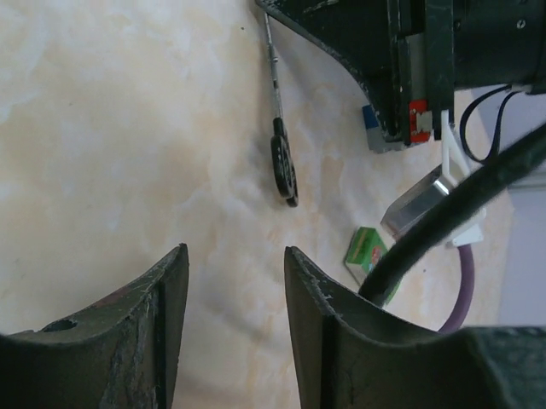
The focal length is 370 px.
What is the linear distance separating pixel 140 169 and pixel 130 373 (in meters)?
0.115

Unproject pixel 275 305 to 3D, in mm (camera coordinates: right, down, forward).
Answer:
(1, 63, 230)

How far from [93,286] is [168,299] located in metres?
0.064

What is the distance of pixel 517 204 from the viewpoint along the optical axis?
693 mm

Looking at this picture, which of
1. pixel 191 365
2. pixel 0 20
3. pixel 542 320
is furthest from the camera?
pixel 542 320

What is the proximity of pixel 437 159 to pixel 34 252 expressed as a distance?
41.7cm

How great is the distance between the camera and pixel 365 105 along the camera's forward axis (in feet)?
1.060

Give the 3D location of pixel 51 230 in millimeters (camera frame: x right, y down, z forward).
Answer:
(-88, 10, 140)

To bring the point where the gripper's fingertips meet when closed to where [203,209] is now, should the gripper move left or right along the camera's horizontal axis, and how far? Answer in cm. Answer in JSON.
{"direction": "left", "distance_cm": 2.2}

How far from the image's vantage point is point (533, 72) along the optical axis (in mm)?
171

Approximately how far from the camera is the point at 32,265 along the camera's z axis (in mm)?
134

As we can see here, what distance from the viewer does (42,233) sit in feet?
0.450

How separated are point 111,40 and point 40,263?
0.335 ft

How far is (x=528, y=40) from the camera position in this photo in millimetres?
162

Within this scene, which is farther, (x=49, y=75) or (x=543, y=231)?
(x=543, y=231)

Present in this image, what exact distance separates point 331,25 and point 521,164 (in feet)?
0.431

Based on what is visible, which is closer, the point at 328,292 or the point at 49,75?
the point at 328,292

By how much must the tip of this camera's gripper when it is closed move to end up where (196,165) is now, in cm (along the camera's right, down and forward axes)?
(-2.5, -4.2, 4.4)

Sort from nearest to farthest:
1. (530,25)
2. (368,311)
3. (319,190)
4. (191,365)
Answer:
1. (368,311)
2. (530,25)
3. (191,365)
4. (319,190)

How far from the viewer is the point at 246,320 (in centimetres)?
21.2

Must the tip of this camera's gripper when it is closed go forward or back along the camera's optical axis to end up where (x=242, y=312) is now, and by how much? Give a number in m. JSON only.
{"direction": "forward", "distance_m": 0.062}

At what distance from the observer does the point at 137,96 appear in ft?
0.556

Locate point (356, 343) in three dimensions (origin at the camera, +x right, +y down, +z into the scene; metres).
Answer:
(0.014, 0.024, 0.063)

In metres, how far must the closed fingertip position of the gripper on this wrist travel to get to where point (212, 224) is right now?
0.054

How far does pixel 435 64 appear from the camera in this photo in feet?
0.544

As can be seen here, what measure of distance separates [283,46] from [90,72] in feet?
0.449

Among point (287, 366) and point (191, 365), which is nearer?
point (191, 365)
